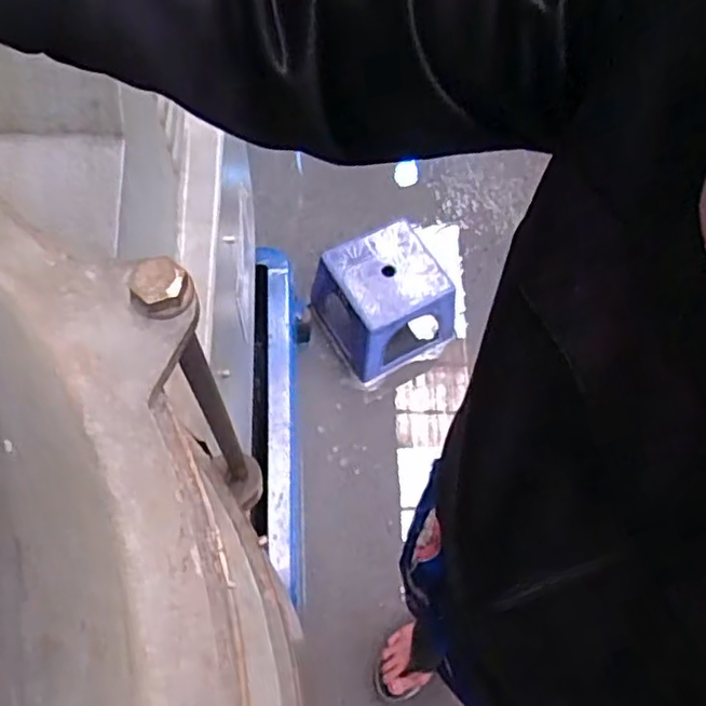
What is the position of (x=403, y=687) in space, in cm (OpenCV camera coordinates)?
(9.1, 60.8, 126.3)

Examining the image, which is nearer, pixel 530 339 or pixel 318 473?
pixel 530 339

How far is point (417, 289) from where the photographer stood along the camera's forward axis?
57.17 inches

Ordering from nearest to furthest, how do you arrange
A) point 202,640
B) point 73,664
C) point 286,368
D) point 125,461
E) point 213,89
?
point 73,664
point 202,640
point 125,461
point 213,89
point 286,368

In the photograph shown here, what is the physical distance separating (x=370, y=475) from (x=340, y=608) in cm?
27.6

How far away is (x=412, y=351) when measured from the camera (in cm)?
157.4

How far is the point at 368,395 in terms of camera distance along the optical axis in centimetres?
157.3

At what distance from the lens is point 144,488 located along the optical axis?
289 millimetres

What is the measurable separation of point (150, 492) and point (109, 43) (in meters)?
0.190

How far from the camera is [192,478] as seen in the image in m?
0.302

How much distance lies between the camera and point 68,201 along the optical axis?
515 mm

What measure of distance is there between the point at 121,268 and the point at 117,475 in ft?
0.342

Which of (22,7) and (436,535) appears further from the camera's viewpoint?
(436,535)

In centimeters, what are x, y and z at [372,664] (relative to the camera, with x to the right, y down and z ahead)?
(3.7, 57.7, 128.7)

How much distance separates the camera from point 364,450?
1.495m

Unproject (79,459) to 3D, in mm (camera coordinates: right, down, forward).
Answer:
(-114, 44, 290)

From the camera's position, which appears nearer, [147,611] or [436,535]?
[147,611]

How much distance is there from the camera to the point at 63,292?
329mm

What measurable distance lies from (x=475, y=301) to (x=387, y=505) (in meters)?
0.619

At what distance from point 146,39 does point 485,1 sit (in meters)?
0.143

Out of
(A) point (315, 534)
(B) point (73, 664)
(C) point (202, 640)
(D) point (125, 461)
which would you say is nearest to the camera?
(B) point (73, 664)

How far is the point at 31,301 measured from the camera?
325mm

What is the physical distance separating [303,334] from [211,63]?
1.264 m
